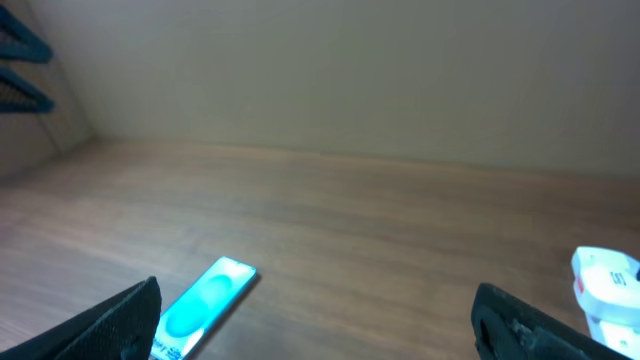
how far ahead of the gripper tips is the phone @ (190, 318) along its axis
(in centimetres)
20 cm
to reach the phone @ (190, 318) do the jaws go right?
no
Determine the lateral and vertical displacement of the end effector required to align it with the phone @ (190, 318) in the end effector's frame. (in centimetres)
15 cm to the left, 23 cm down
